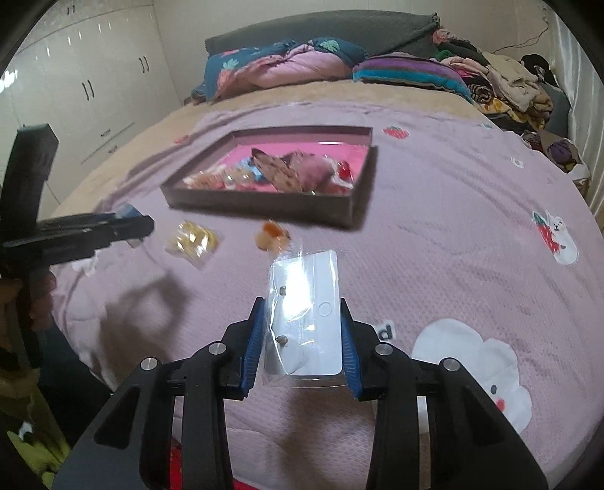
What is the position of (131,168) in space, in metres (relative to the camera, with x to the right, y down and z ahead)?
(-0.433, -0.203, 0.457)

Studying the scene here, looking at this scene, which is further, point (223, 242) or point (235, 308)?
point (223, 242)

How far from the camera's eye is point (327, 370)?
0.096 m

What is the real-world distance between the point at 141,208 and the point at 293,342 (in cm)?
41.1

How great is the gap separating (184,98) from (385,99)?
8.930 ft

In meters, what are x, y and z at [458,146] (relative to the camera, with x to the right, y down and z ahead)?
(0.308, -0.196, 0.341)

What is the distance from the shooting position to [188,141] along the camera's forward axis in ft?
1.811

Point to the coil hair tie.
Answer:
[272, 235]

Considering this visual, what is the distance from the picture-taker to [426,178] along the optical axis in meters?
0.282

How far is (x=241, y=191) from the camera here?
0.260 metres

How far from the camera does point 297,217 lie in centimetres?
26.1

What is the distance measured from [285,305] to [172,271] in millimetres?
182

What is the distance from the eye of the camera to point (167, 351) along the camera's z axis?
173mm

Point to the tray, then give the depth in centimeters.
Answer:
[264, 201], 26.0 centimeters

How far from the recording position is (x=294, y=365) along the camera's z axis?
102 mm

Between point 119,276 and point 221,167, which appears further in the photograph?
point 221,167

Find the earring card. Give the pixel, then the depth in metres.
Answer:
(305,313), 0.119 metres

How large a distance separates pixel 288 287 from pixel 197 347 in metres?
0.113

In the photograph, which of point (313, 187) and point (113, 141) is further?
point (113, 141)

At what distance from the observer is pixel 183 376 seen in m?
0.064
